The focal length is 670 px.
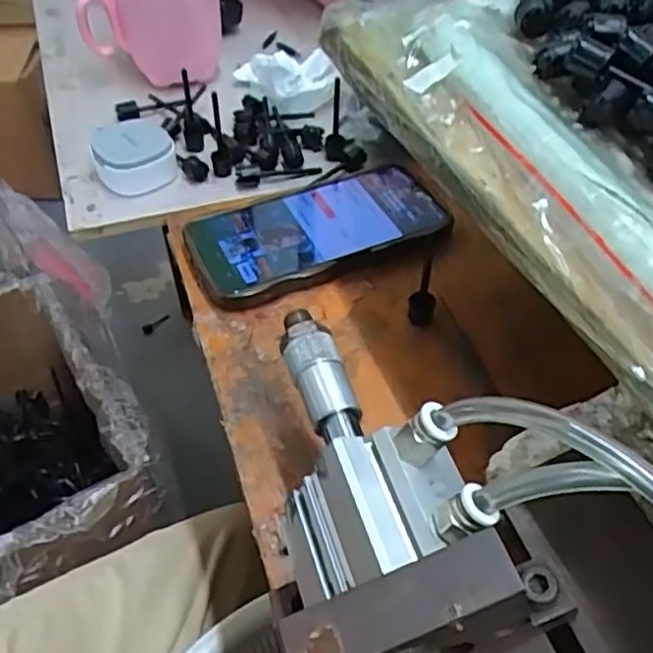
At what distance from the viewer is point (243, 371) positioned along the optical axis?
37.4 cm

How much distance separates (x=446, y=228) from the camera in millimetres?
434

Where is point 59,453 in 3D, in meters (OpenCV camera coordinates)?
(-0.341, 0.162, 0.853)

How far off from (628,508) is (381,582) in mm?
118

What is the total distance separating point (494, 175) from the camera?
26.4 cm

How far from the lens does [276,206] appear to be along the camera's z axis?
0.44m

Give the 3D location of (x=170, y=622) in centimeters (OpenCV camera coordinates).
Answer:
(-10.6, 20.1, 45.4)

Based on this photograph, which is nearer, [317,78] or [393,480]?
[393,480]

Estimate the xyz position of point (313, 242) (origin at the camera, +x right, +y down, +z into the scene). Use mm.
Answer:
(-8, -53, 421)

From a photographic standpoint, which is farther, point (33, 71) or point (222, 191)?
point (33, 71)

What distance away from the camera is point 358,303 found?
40.4 centimetres

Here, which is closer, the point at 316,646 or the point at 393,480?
the point at 316,646

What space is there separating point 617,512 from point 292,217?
10.04 inches

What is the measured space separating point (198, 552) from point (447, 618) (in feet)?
1.12

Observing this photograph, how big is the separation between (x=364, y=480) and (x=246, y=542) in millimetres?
317

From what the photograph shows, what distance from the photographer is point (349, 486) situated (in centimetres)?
22.5

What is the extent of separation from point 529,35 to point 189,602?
1.345 feet

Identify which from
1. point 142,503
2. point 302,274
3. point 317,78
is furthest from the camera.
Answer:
point 142,503

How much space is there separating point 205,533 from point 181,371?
847mm

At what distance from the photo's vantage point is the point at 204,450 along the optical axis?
4.132ft

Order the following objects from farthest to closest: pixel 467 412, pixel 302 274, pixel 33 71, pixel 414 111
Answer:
pixel 33 71, pixel 302 274, pixel 414 111, pixel 467 412

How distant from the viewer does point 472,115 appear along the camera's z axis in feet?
0.94

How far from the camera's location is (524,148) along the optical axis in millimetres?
264
